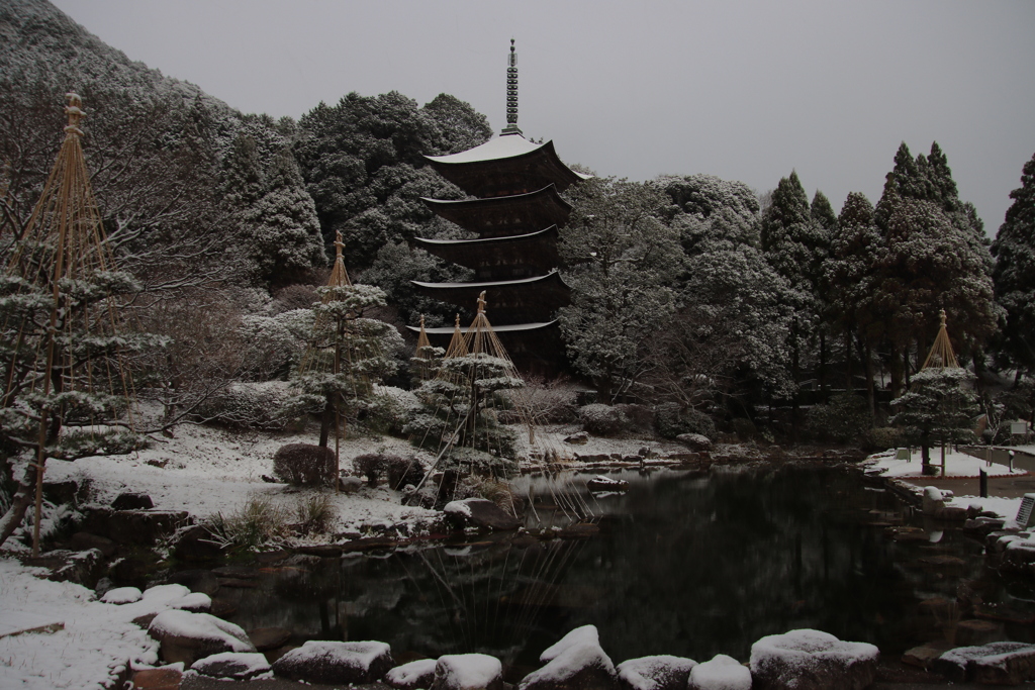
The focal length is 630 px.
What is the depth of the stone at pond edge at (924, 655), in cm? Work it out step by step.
Edges: (902, 662), (953, 645)
Physical span ≈ 41.2 cm
Apparent span = √((953 − 902)² + (662 − 645)²) = 54 px
Distance from the camera = focal length × physical span / apparent span = 630 × 41.2 / 54 = 480.7 cm
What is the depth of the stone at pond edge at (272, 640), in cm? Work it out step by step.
Edges: (250, 641), (290, 633)
Physical span ≈ 33.7 cm
Apparent span = √((290 − 250)² + (641 − 633)²) = 41 px
Distance from the camera = focal length × physical span / apparent span = 630 × 33.7 / 41 = 517.8 cm
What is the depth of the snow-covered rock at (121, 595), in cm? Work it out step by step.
Edges: (100, 599), (142, 594)
Physical span ≈ 37.3 cm
Apparent span = √((142 − 100)² + (599 − 594)²) = 42 px
Distance from the camera = focal length × physical span / apparent span = 630 × 37.3 / 42 = 559.5 cm
